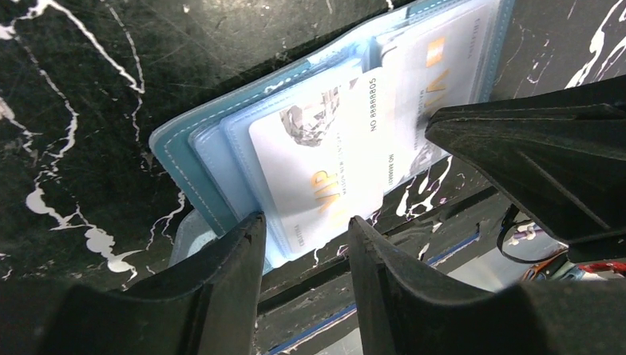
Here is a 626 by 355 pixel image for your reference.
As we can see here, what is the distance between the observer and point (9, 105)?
0.09 metres

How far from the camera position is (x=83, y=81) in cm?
9.0

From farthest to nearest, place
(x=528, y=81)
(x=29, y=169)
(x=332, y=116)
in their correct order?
(x=528, y=81), (x=332, y=116), (x=29, y=169)

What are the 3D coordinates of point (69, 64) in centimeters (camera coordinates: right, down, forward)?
(-6.2, -2.9, 8.6)

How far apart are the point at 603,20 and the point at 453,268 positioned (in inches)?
10.68

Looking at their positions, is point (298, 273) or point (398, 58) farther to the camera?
point (298, 273)

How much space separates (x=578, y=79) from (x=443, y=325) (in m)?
0.28

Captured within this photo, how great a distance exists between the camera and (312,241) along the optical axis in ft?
0.58

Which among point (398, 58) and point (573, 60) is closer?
point (398, 58)

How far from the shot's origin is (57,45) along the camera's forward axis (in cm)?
8.2

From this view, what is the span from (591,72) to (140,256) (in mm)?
319

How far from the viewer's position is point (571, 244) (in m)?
0.15

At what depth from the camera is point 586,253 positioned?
146mm

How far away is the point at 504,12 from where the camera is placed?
154mm

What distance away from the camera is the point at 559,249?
2.367 ft

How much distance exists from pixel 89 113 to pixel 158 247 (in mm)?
65

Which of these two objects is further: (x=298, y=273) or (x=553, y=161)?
(x=298, y=273)

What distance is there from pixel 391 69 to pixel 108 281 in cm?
14.1

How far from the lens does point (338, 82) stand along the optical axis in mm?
124

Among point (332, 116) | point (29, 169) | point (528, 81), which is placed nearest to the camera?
point (29, 169)

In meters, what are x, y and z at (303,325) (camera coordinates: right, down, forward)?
(-0.008, 0.120, 0.278)

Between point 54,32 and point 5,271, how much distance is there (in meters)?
0.08

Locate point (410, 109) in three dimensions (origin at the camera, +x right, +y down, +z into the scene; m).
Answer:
(0.043, -0.031, 0.155)
